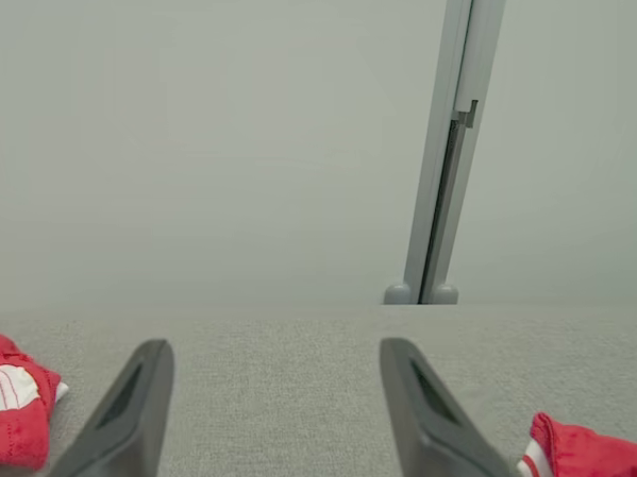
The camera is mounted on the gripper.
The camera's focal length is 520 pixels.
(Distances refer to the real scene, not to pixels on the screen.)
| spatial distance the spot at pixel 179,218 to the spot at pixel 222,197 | 6.9 cm |
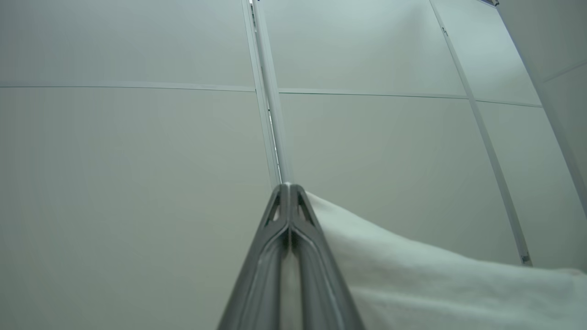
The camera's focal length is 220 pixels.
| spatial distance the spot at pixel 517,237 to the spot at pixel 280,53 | 106.4 cm |
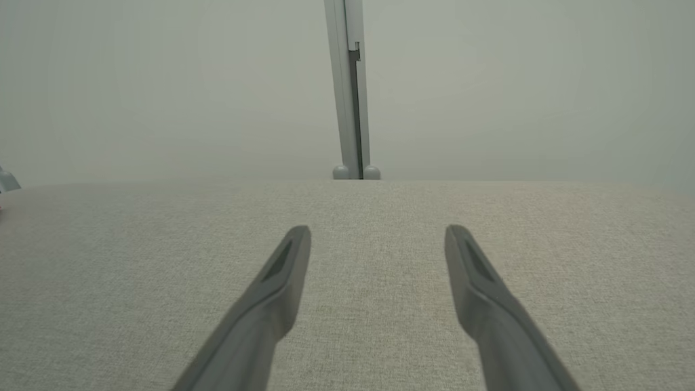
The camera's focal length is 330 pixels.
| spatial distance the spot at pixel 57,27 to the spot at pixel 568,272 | 103.3 cm |
